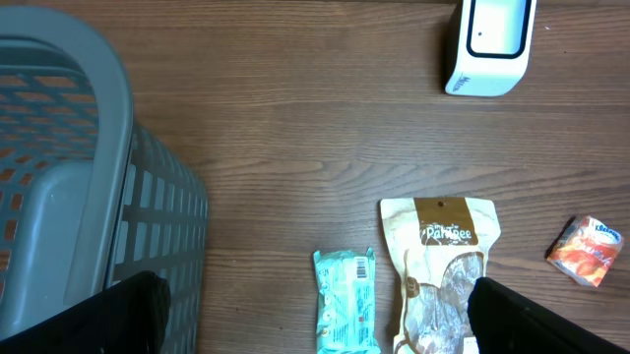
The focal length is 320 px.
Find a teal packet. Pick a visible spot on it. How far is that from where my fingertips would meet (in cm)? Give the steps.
Where the fingertips would meet: pixel (313, 291), depth ~ 9.5 cm
Teal packet: pixel (345, 268), depth ~ 39.5 cm
Forward = object depth - fingertip depth = 39.5 - 9.5 = 30.0 cm
Right of the fingertips ~ 3.6 cm
Down from the fingertips ~ 7.8 cm
Straight-line distance = sqrt(forward**2 + right**2 + down**2) = sqrt(30.0**2 + 3.6**2 + 7.8**2) = 31.2 cm
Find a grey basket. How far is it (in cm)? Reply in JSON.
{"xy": [103, 200], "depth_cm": 13.1}
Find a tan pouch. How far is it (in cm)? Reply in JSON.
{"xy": [443, 230], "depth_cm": 39.0}
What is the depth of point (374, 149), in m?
0.443
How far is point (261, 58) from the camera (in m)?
0.470
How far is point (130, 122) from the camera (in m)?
0.136
